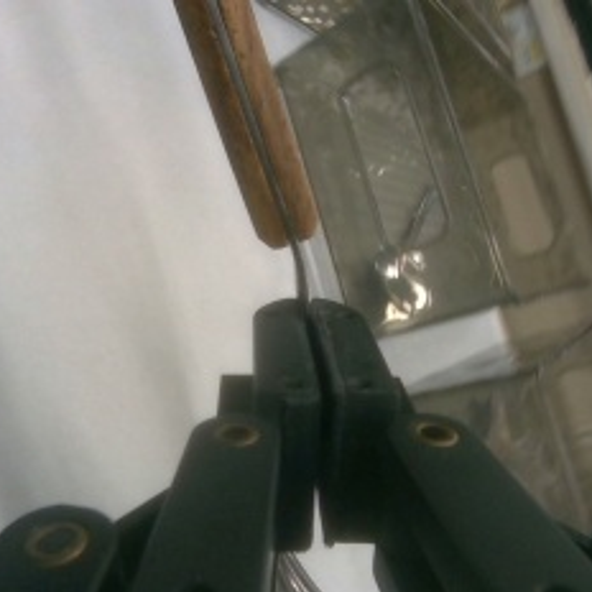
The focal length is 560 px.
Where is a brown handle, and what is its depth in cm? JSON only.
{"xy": [238, 108], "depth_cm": 9.8}
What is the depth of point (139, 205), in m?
0.183
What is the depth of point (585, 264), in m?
0.425
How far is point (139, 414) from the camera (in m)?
0.161
